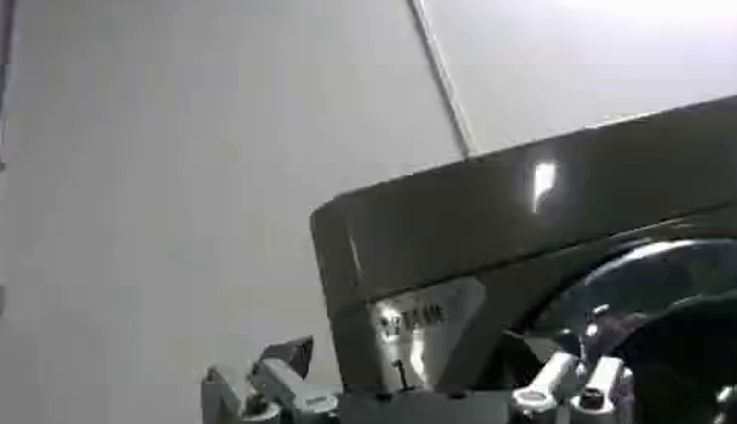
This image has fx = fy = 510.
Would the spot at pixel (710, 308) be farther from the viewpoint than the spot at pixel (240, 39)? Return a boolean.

False

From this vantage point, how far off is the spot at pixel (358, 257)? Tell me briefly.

Close to 0.539 m.

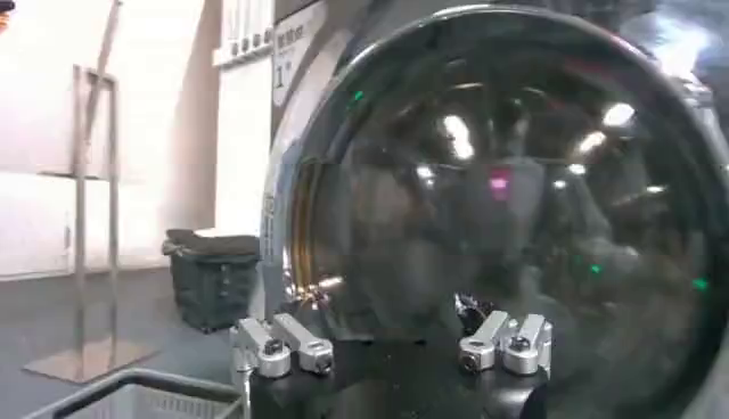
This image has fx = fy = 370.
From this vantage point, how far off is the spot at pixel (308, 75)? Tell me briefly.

Close to 0.477 m.

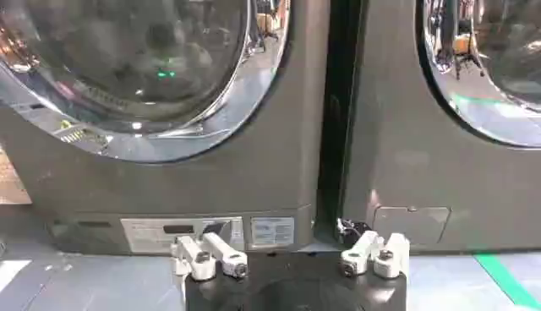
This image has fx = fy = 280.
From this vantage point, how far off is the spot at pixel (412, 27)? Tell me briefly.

Close to 0.390 m.

